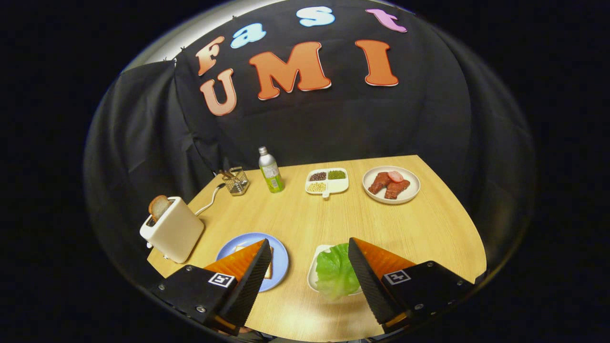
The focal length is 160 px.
- the blue plate at (281,252) camera distance (cm): 32
- distance from the leafy greens at (336,273) to the surface at (403,247) (cm): 17
- more distant: the leafy greens at (336,273) or the surface at (197,246): surface at (197,246)
- lens-to-surface at (372,222) distance (cm): 37
- extra camera distance the surface at (389,115) compared to the surface at (397,183) (cm): 14
